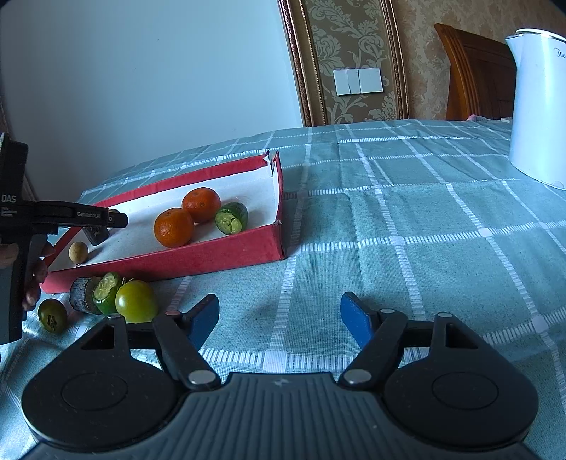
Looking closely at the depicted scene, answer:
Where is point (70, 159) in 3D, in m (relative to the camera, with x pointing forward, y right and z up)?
(0.805, -0.870, 0.318)

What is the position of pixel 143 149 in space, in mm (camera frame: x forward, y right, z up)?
(856, -511, 320)

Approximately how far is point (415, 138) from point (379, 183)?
213mm

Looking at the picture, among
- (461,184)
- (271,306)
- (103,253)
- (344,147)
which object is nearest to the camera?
(271,306)

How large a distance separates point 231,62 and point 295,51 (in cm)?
22.0

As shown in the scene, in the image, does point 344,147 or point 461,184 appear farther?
point 344,147

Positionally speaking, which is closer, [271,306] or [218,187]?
[271,306]

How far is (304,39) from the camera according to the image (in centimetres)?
65.8

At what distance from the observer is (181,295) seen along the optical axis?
7.96 inches

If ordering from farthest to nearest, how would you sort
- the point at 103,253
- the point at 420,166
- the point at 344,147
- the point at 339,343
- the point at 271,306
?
1. the point at 344,147
2. the point at 420,166
3. the point at 103,253
4. the point at 271,306
5. the point at 339,343

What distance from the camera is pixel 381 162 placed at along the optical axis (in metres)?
0.35

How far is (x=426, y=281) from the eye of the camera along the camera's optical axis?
164 millimetres

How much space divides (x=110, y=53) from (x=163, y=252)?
960 millimetres

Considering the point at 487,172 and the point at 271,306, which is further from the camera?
the point at 487,172

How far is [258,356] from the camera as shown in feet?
0.47

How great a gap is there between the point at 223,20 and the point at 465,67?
905mm

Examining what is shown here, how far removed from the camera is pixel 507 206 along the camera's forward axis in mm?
210

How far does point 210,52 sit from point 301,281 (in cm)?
86.9

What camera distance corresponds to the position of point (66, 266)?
0.903ft

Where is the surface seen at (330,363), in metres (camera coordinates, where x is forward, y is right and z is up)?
(0.132, 0.027, -0.070)

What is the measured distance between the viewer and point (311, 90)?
0.75 m

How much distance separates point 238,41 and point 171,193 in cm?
67.6

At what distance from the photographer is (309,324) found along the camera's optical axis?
0.16 m
